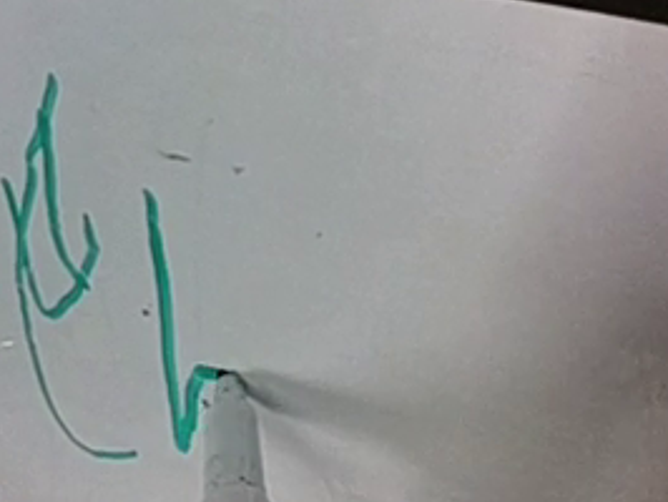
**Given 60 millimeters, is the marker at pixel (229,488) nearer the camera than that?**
no

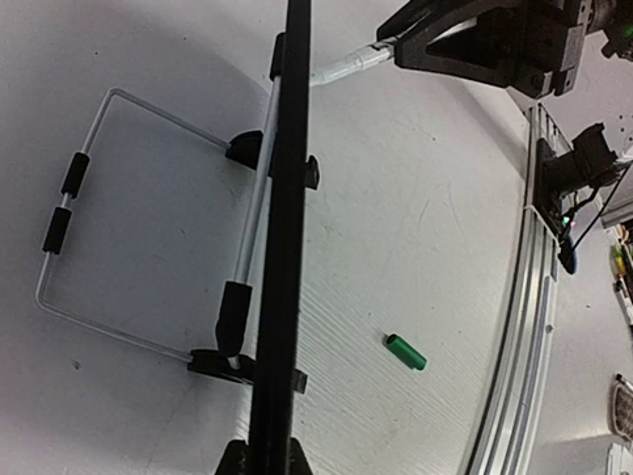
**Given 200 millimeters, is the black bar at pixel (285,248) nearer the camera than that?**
yes

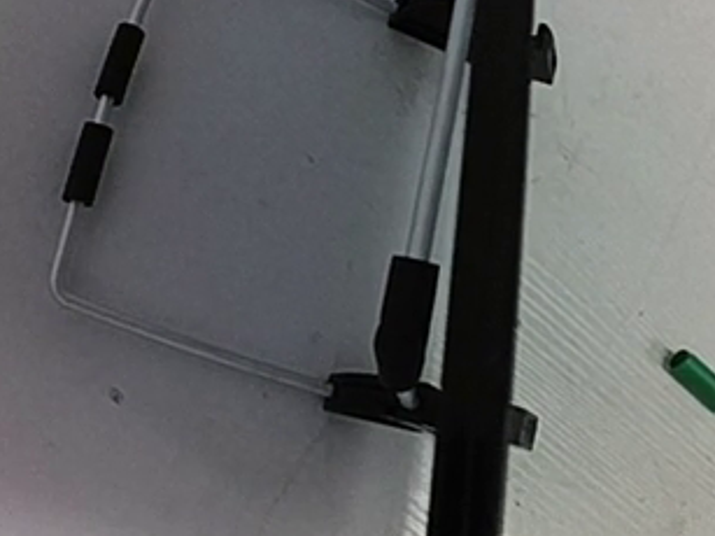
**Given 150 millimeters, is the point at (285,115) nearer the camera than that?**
no

